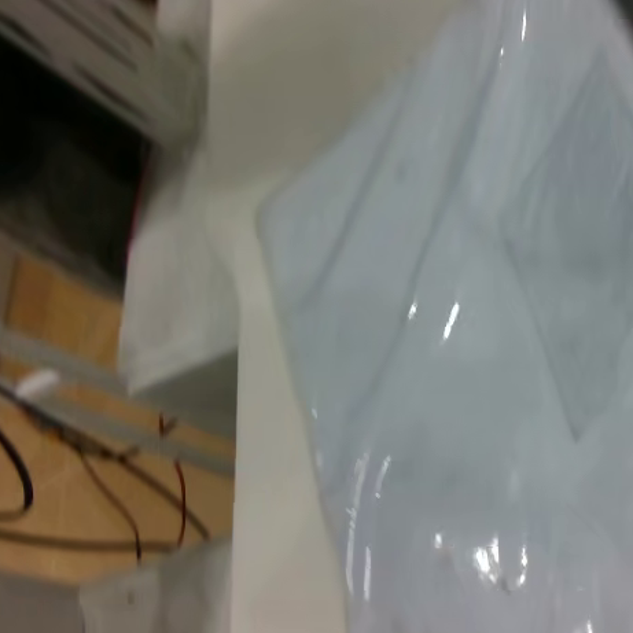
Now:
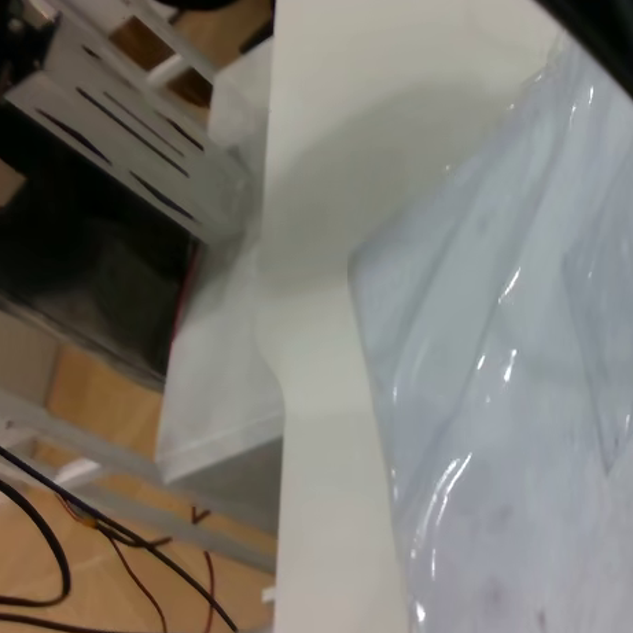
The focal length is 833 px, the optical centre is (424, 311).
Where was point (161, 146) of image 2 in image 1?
[105, 37]
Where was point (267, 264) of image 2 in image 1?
[216, 150]
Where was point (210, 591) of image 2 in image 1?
[182, 499]
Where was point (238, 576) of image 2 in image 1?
[209, 483]
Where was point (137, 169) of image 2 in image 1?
[81, 63]
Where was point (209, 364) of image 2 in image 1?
[168, 271]
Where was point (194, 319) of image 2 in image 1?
[151, 223]
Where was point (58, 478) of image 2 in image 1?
[16, 389]
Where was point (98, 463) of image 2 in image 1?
[58, 373]
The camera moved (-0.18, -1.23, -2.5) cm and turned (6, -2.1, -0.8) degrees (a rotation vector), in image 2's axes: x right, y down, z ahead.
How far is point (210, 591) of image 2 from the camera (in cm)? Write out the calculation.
In image 1: (182, 499)
Lens distortion: small
Without the rotation = (182, 499) rotated by (-6, 2.1, 0.8) degrees = (205, 588)
Parallax in x = 205 − 210 = -5 px, too small to triangulate
Estimated depth ≈ 151.8 cm
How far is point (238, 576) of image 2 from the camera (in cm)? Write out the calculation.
In image 1: (209, 483)
Lens distortion: small
Without the rotation = (209, 483) rotated by (-6, 2.1, 0.8) degrees = (233, 571)
Parallax in x = 233 − 238 = -5 px, too small to triangulate
Estimated depth ≈ 149.8 cm
